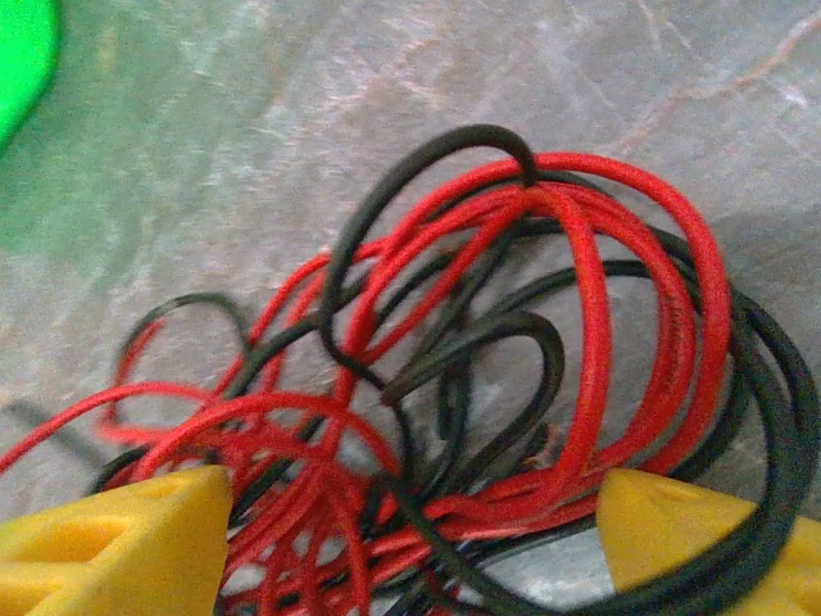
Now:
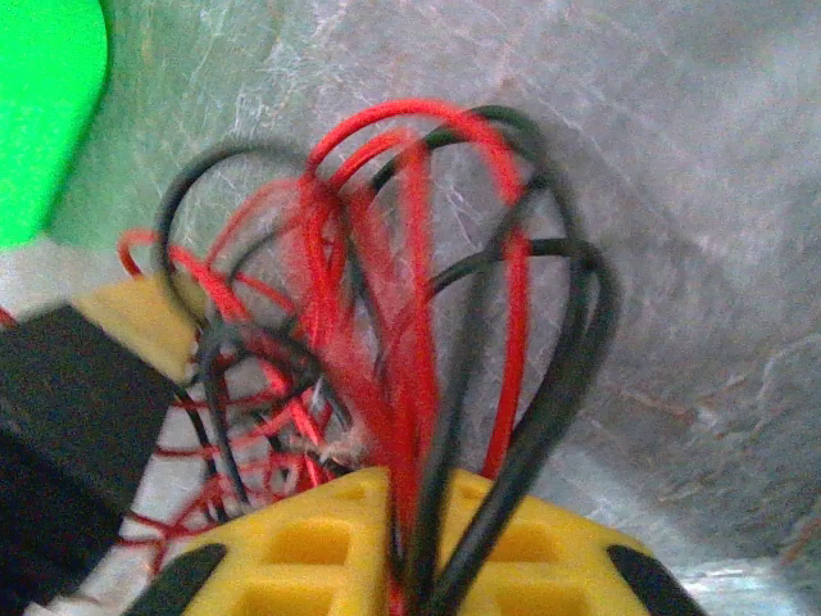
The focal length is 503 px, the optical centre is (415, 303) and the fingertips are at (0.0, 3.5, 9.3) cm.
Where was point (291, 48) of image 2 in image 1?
[292, 114]
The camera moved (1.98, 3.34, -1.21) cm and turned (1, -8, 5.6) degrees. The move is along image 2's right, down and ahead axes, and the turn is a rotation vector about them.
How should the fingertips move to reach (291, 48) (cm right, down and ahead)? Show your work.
In image 1: (292, 114)
Lens distortion: small
Without the rotation = (292, 114) rotated by (-1, 8, -5.6) degrees = (348, 138)
Parallax in y = 138 − 48 = 90 px
Pixels from centre = 138 − 303 = -165 px
Depth = (focal length × move down − pixels from centre × move ahead) / parallax = (503 × 3.34 − (-165) × (-1.21)) / 90 = (1680.02 − 199.65) / 90 = 1480.37 / 90 = 16.4 cm
Right of the camera = (x − centre x) × depth / focal length = (291 − 415) × 16.4 / 503 = -4.0 cm
Down from the camera = (y − centre y) × depth / focal length = (48 − 303) × 16.4 / 503 = -8.3 cm
Offset = (right, down, depth) − fingertips = (-4.0, -8.3, 16.4) − (0.0, 3.5, 9.3) = (-4.0, -11.8, 7.1) cm
Between the fingers? no
